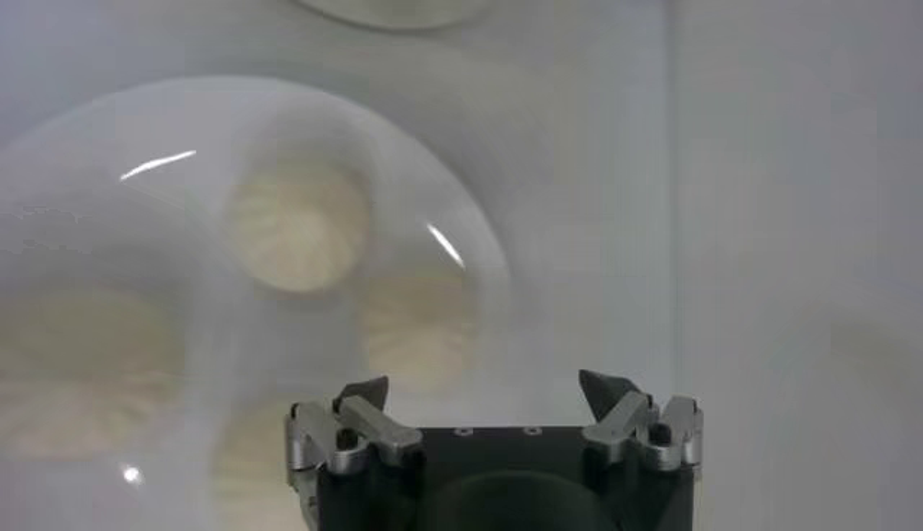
> need width of the baozi near 300,227
~7.9 centimetres.
> Compute the norm of the vector from the baozi near 300,227 to the plate near 87,146.
~10.7 centimetres.
